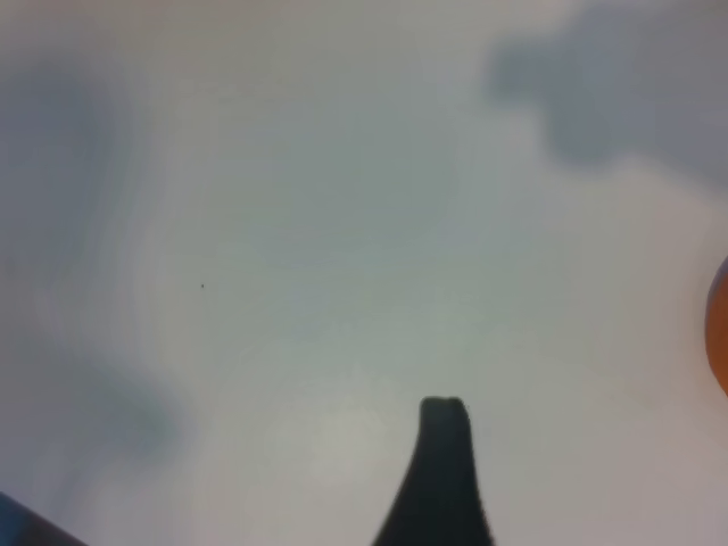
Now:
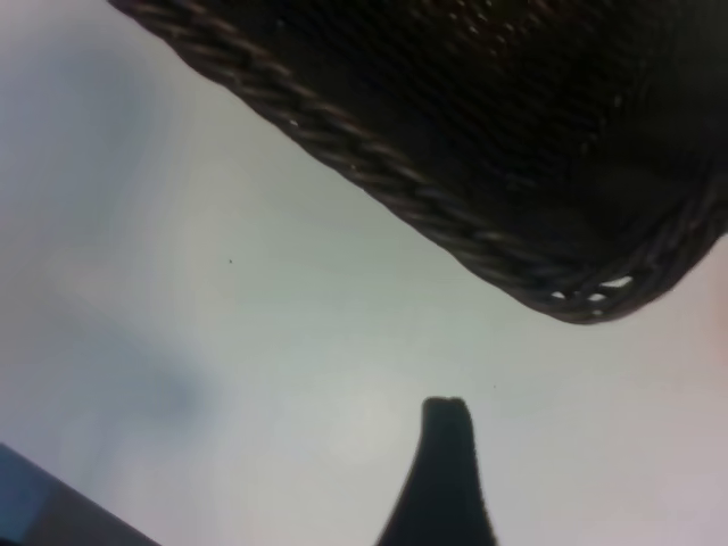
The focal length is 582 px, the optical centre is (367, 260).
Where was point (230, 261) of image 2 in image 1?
[207, 281]
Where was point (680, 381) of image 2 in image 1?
[650, 392]
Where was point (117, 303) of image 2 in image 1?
[94, 325]
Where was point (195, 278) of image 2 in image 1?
[172, 299]
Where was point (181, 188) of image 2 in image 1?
[158, 210]
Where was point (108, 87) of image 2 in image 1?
[84, 111]
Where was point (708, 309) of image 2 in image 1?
[674, 321]
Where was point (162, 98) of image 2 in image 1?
[138, 122]
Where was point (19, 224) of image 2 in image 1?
out of view
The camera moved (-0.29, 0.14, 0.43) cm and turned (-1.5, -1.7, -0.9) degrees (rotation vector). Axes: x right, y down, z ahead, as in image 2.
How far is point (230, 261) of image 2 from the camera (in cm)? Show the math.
In image 1: (207, 281)
Lens distortion: small
Without the rotation = (207, 281) rotated by (1.5, 1.7, 0.9) degrees = (225, 263)
Parallax in x = 225 − 230 = -5 px, too small to triangulate
Depth by eye ≈ 26.3 cm
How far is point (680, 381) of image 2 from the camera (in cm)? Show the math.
In image 1: (650, 392)
Lens distortion: small
Without the rotation = (650, 392) rotated by (1.5, 1.7, 0.9) degrees = (668, 383)
Parallax in x = 668 − 680 = -12 px
Pixels from centre = 668 − 367 = 301 px
Depth = (focal length × move right − pixels from centre × move ahead) / parallax = (582 × (-0.29) − 301 × 0.43) / (-12) = (-168.78 − 129.43) / (-12) = -298.21 / (-12) = 24.9 cm
